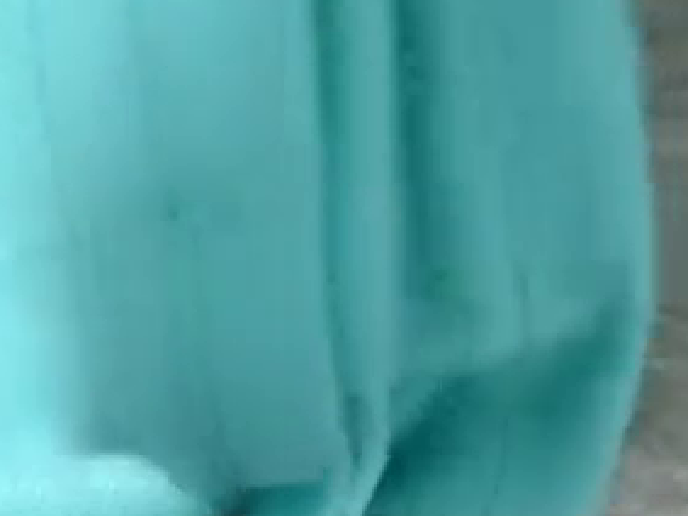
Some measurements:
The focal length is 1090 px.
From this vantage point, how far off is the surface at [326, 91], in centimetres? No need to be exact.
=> 10
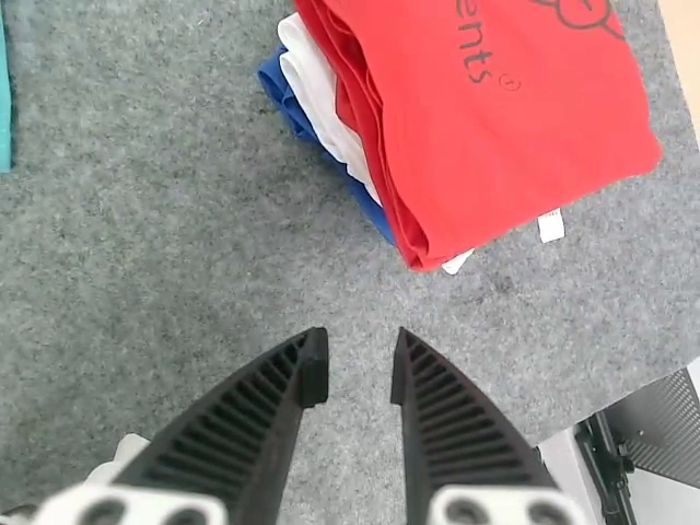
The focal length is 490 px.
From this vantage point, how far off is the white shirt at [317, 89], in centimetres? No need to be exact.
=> 23
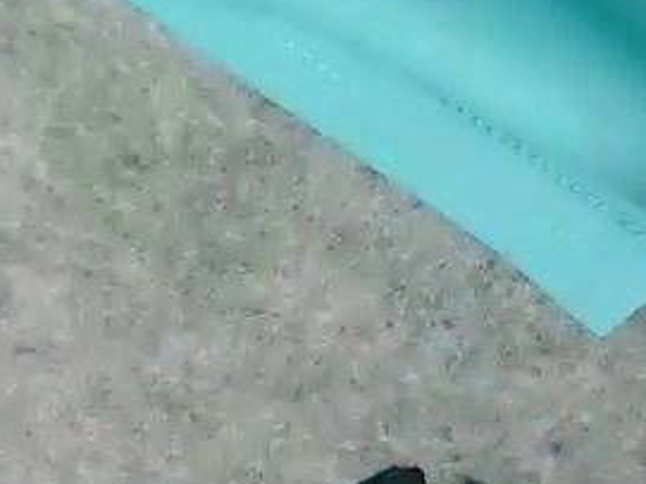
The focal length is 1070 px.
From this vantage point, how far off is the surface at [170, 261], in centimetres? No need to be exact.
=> 18
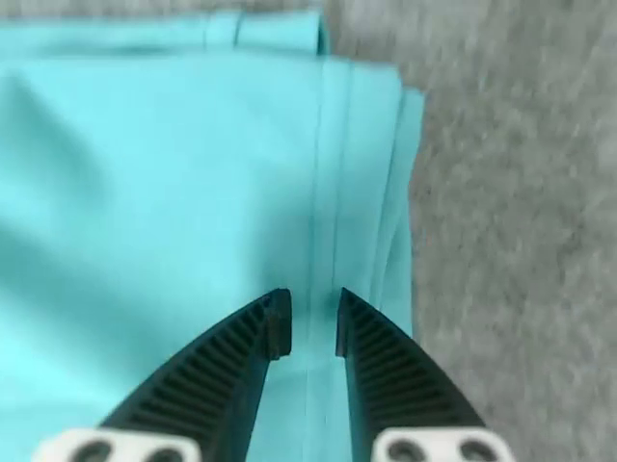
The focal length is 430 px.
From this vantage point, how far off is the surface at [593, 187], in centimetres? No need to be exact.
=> 13
